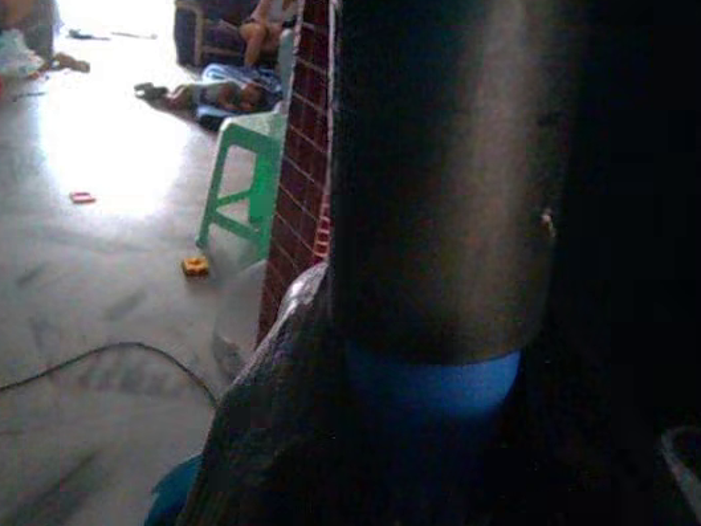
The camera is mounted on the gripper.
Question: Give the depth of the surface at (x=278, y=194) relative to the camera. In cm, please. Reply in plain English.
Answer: It's 83.9 centimetres away.

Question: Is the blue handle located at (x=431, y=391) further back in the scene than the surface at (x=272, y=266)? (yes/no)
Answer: No.

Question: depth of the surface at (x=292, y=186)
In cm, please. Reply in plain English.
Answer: Estimated at 79.5 centimetres.

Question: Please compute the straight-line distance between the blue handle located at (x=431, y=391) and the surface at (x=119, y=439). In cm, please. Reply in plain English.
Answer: Roughly 111.0 centimetres.

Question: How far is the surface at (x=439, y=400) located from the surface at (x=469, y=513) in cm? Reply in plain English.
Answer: About 1.8 centimetres, straight-line.

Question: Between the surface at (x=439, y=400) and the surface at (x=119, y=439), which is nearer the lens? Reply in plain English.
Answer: The surface at (x=439, y=400) sits closer.

